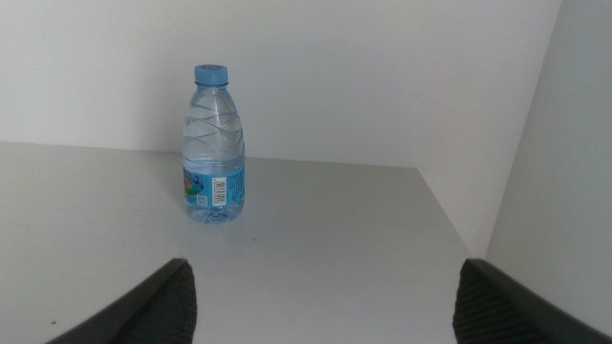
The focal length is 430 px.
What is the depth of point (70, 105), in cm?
63.4
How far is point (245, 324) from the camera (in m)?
0.352
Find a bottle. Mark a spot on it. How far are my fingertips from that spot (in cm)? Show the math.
Where the fingertips would meet: pixel (330, 286), depth ≈ 11.9 cm
Bottle: pixel (213, 143), depth ≈ 45.8 cm
Forward = object depth - fingertip depth = 45.8 - 11.9 = 33.9 cm
Right of the fingertips ≈ -10.5 cm
Down from the fingertips ≈ -6.1 cm
Total distance = √(forward² + right² + down²) = √(33.9² + (-10.5)² + (-6.1)²) = 36.0 cm
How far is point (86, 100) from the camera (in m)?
0.631
